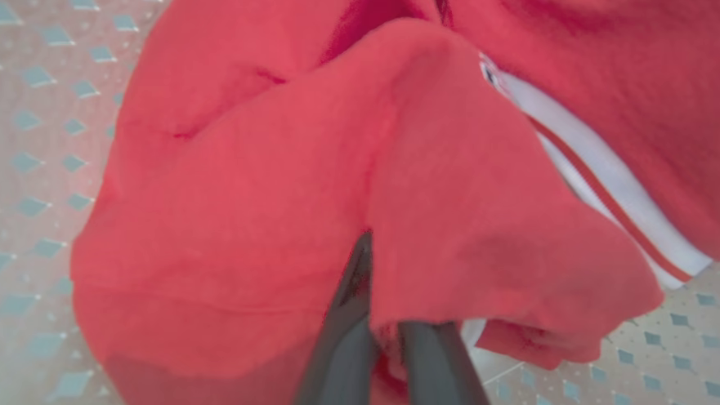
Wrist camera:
**Question:** Which is farther away in this picture, pixel (93, 162) or pixel (19, 115)?
**Answer:** pixel (93, 162)

**Question:** Which is farther away in this picture, pixel (97, 89) or pixel (73, 362)?
**Answer:** pixel (97, 89)

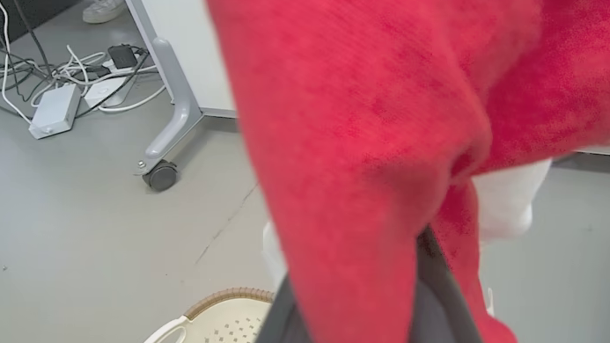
**Question:** Which is farther away in this picture, pixel (172, 300) or pixel (251, 296)?
**Answer:** pixel (172, 300)

**Question:** Which is farther away in this picture, pixel (539, 303) or pixel (148, 283)?
**Answer:** pixel (148, 283)

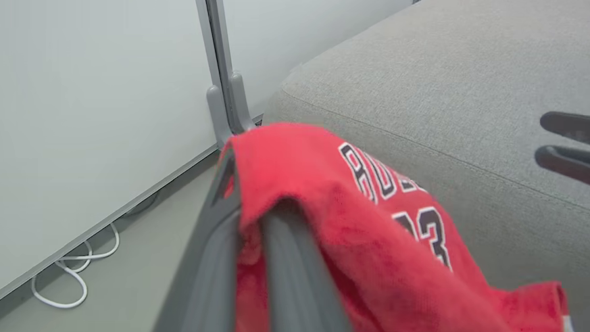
**Question:** Which is farther away in this picture, pixel (288, 110) or the cloth at (386, 249)?
**Answer:** pixel (288, 110)

**Question:** Which is farther away in this picture, pixel (518, 266) or pixel (372, 238)?
**Answer:** pixel (518, 266)

